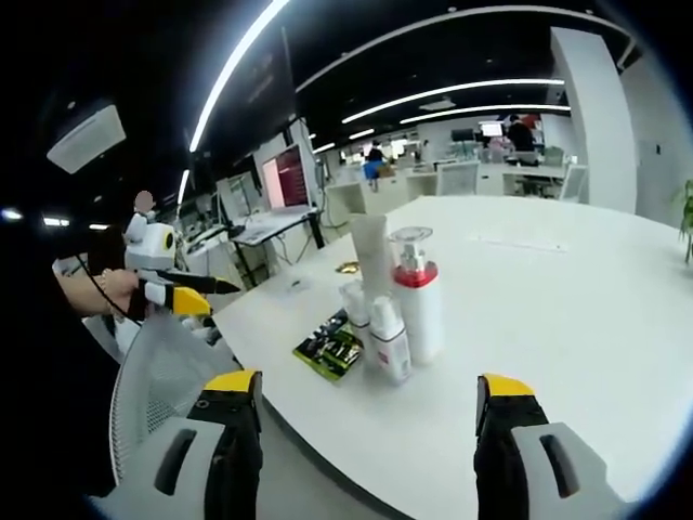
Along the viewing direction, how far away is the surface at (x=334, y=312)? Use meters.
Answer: 0.4
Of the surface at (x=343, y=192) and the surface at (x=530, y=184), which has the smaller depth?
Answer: surface at (x=530, y=184)
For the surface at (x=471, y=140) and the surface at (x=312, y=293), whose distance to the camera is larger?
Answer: surface at (x=471, y=140)
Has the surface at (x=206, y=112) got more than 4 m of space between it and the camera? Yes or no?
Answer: no
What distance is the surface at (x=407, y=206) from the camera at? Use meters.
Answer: 1.1
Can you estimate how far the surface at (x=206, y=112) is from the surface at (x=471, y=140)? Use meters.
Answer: 5.5
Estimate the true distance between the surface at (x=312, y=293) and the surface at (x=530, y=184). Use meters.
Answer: 3.0
